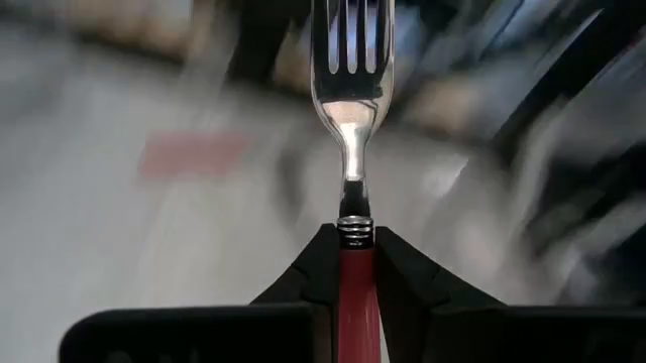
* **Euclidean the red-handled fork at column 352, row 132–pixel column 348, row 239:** 3.3 cm.
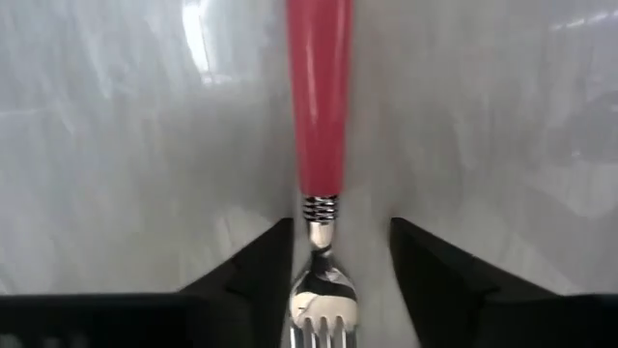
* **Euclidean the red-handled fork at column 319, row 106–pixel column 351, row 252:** 4.9 cm.
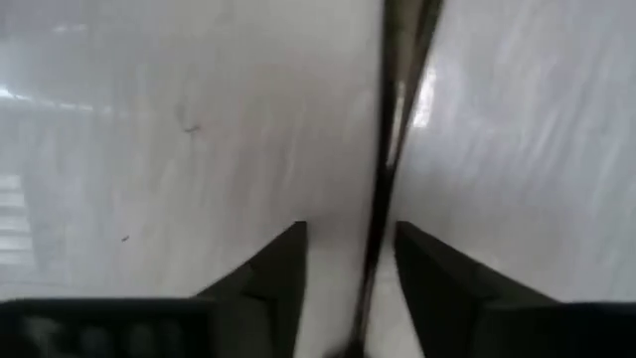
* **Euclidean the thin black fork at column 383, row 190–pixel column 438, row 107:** 2.8 cm.
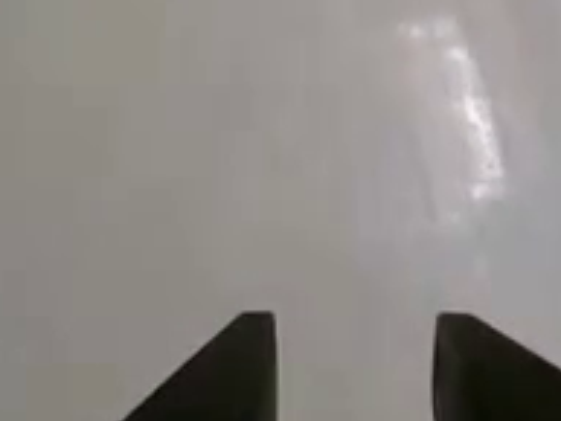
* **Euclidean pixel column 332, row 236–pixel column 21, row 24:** 14.7 cm.
